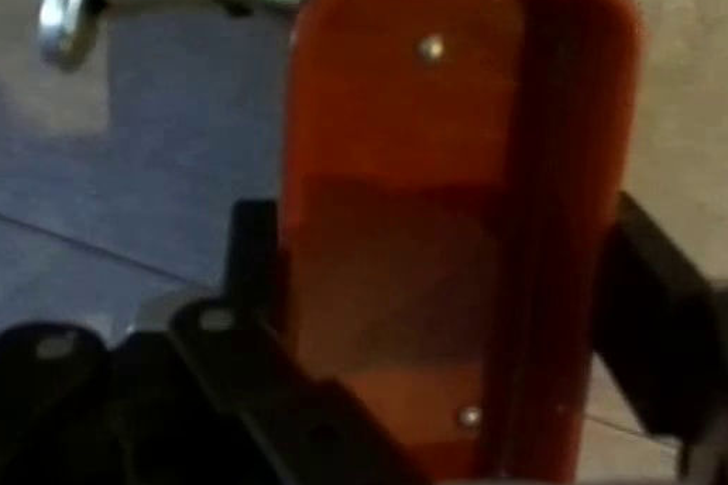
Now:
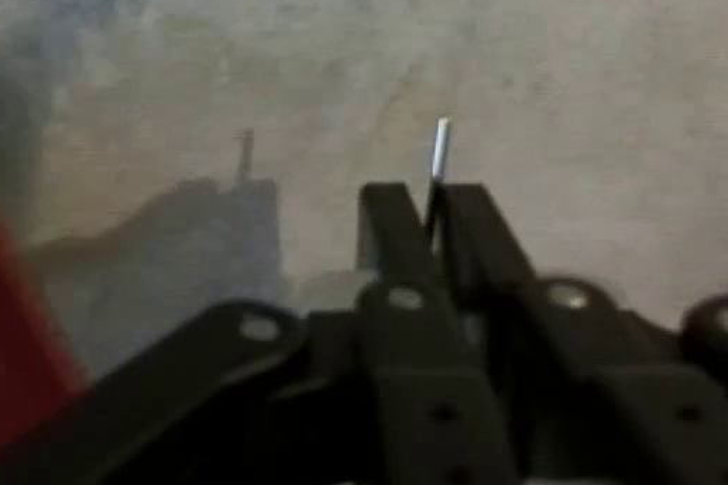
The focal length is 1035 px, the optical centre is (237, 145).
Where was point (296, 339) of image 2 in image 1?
on the gripper
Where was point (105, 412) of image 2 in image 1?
on the gripper
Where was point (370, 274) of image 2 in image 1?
on the gripper
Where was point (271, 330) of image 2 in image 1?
on the gripper
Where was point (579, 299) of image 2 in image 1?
on the gripper
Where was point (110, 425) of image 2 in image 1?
on the gripper
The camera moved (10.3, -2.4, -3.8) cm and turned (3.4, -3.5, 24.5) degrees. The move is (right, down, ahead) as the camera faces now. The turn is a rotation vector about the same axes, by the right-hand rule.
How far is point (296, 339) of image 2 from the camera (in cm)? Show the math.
In image 1: it moves with the camera, so can't triangulate
Depth by eye ≈ 11.9 cm
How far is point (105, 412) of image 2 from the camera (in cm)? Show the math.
In image 1: it moves with the camera, so can't triangulate
Depth by eye ≈ 10.5 cm
